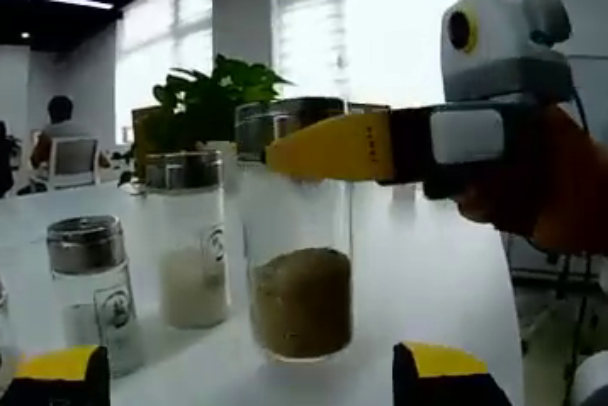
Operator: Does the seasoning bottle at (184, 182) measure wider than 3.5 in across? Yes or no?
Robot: No.
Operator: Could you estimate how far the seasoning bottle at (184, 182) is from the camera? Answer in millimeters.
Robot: 226 mm.
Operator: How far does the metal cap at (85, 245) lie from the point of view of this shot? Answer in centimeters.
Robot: 16.6 cm.
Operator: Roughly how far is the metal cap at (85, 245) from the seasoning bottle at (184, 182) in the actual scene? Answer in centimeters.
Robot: 8.0 cm.
